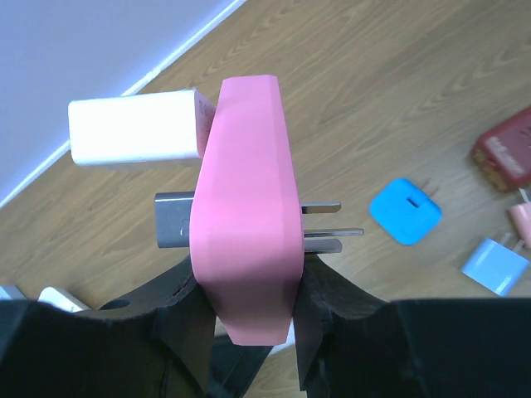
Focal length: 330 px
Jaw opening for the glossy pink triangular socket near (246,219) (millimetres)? 32mm
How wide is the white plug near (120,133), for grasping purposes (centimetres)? 3.0cm
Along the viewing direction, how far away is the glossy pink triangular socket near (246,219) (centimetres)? 9.5cm
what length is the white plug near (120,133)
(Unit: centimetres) 5.9cm
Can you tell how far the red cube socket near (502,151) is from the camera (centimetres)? 29.0cm
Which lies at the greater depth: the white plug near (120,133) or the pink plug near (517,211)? the pink plug
